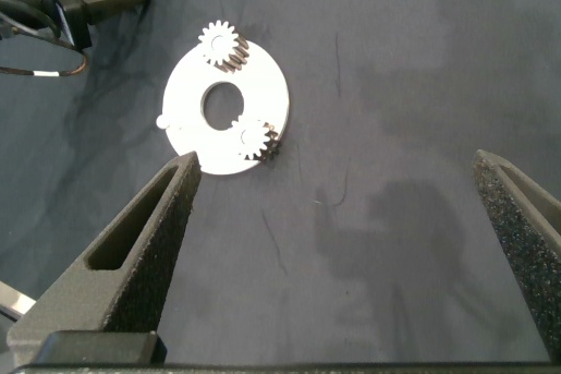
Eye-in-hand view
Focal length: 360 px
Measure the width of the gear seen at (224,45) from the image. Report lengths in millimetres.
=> 48 mm
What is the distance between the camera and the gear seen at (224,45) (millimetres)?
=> 325 mm
